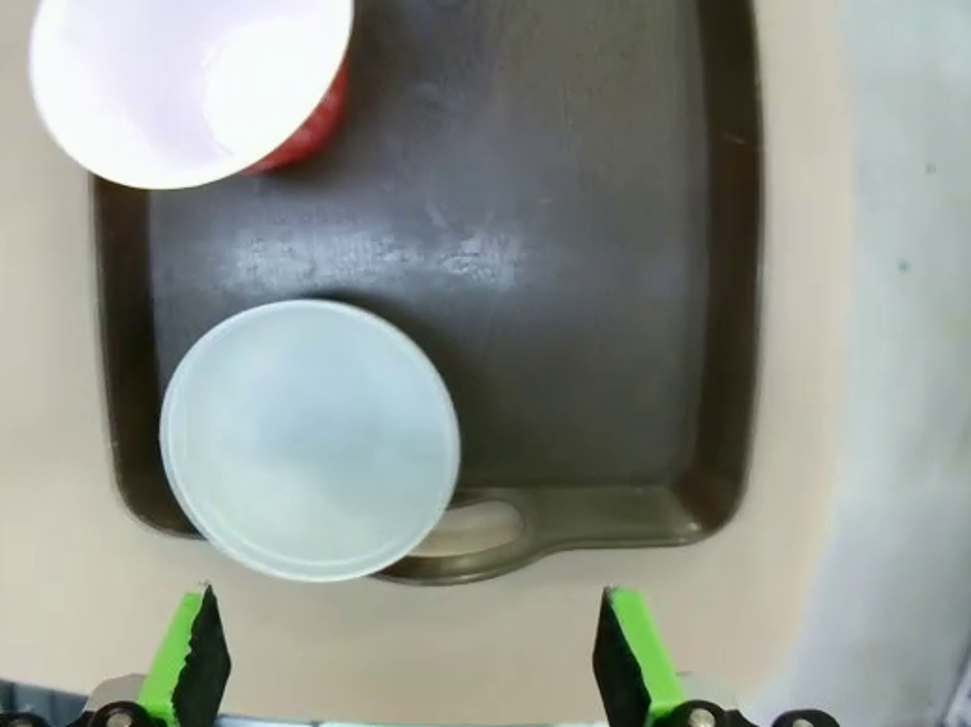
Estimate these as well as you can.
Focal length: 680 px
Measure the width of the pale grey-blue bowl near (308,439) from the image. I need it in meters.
About 0.117m across.
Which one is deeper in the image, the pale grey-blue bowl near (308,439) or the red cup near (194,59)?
The more distant is the pale grey-blue bowl.
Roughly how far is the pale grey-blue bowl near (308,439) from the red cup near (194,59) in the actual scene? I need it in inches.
Roughly 6.2in.
